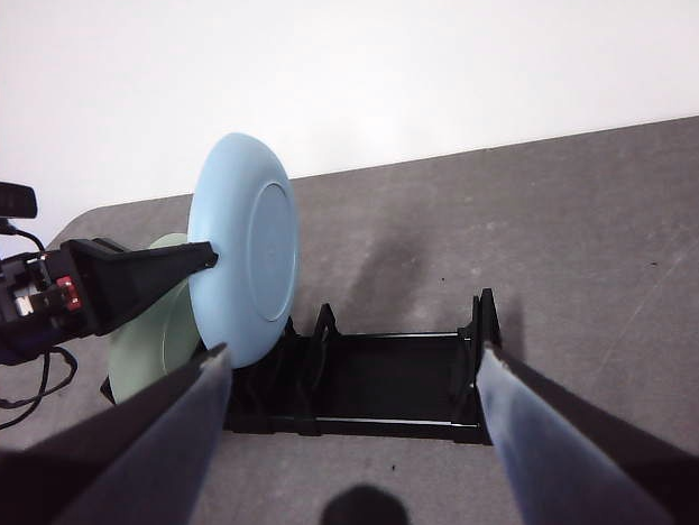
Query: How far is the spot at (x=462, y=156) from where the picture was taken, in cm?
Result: About 81.0 cm
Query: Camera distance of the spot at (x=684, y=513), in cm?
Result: About 6.3 cm
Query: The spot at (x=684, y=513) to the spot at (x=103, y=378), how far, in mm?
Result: About 714 mm
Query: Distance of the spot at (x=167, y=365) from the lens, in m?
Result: About 0.484 m
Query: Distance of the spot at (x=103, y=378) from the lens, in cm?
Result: About 66.7 cm
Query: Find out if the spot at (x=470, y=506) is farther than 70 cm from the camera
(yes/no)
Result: No
